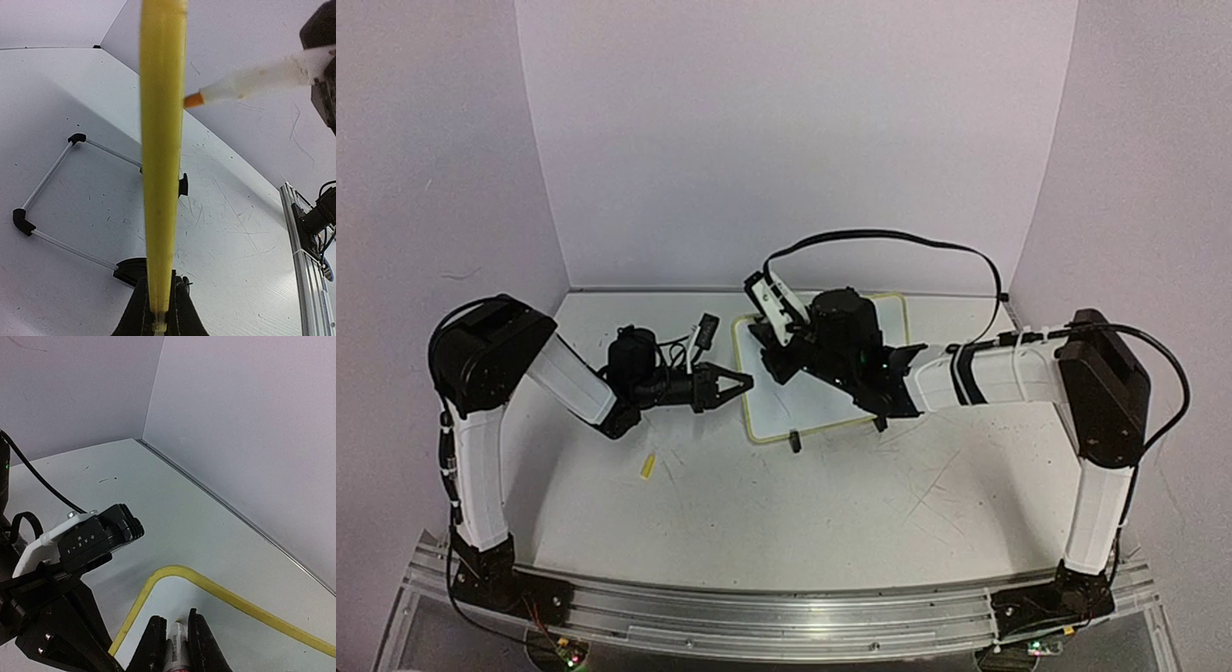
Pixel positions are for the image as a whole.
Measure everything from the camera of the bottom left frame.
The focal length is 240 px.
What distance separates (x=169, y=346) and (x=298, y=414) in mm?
395

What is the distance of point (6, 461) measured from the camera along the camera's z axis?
0.151 metres

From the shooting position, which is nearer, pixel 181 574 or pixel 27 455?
pixel 181 574

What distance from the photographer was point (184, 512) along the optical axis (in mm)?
490

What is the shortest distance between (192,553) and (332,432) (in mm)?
339

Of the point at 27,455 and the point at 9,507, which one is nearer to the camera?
the point at 9,507

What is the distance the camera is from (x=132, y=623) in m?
0.143

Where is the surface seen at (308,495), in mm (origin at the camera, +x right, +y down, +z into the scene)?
(281, -16, 425)

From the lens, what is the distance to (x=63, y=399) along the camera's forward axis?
49.8cm

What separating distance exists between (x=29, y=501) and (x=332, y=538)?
1.969 feet

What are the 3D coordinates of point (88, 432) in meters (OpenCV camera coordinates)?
(-0.215, -0.191, 0.607)

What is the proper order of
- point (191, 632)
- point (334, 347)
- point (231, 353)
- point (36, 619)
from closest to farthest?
point (191, 632)
point (36, 619)
point (334, 347)
point (231, 353)

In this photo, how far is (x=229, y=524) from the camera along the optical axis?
0.491 m

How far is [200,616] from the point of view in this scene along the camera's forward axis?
0.088 m

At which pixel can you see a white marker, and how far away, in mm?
[176, 646], 75 mm

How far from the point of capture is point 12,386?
392mm

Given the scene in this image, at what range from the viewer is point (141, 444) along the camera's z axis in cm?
72.2

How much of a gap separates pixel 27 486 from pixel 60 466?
4.01 inches
